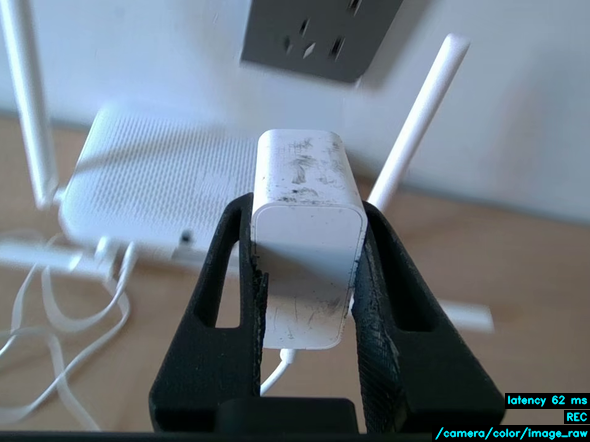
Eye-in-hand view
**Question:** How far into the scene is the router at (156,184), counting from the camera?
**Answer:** From the lens, the router at (156,184) is about 296 millimeters away.

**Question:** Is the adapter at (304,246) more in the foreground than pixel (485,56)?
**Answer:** Yes

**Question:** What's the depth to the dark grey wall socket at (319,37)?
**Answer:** Seen from the camera, the dark grey wall socket at (319,37) lies at a depth of 265 millimeters.

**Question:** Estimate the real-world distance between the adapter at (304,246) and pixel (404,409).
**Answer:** The distance from the adapter at (304,246) to pixel (404,409) is 48 millimeters.

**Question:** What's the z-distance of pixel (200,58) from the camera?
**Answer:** Looking through the camera, pixel (200,58) is about 288 millimeters away.

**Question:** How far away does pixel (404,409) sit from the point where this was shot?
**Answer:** Pixel (404,409) is at a depth of 69 millimeters.

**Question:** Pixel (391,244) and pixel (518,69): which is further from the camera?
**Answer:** In this photo, of pixel (391,244) and pixel (518,69), the more distant one is pixel (518,69).

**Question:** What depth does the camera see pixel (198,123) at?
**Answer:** The depth at pixel (198,123) is 330 millimeters.

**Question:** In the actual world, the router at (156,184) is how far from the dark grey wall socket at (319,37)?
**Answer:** Between the router at (156,184) and the dark grey wall socket at (319,37), the distance is 156 millimeters.

